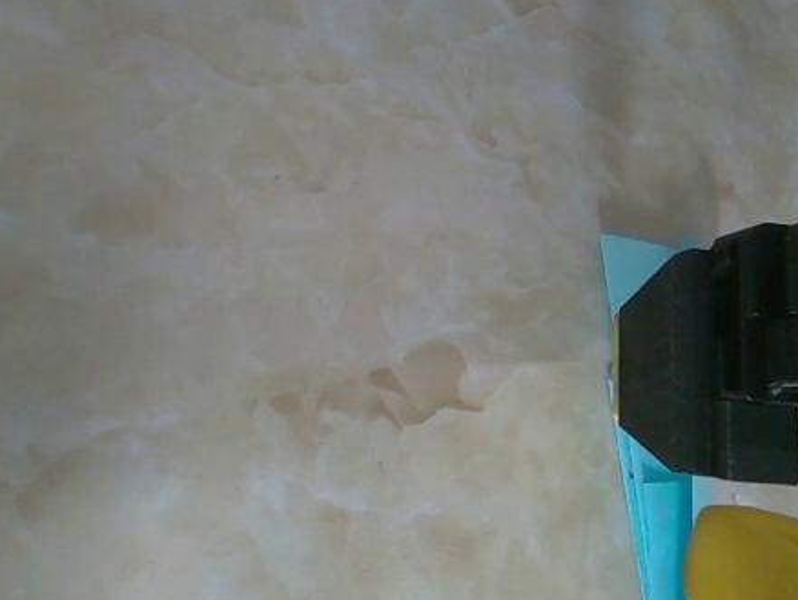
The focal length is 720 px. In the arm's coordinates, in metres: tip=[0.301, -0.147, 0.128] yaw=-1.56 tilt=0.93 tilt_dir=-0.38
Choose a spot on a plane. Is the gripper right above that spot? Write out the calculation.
Plane: pixel (644, 511)
Where the gripper would land: (124, 549)
Error right in the picture ~ 0.189 m
Error up in the picture ~ 0.016 m
Picture right, in the arm's axes = (cos(yaw), sin(yaw)) = (cos(-1.56), sin(-1.56)) = (0.011, -1.000)
Picture up, in the arm's axes = (-sin(yaw), cos(yaw)) = (1.000, 0.011)
Move = error right * picture right + error up * picture up = 0.189 * (0.011, -1.000) + 0.016 * (1.000, 0.011) = (0.018, -0.189) m
Target = tip + move = (0.301, -0.147) + (0.018, -0.189) = (0.319, -0.336) m
Distance to move = sqrt(0.018**2 + (-0.189)**2) = 0.190 m
Lined up (within 0.02 m)? 0.190 >= 0.02, so no
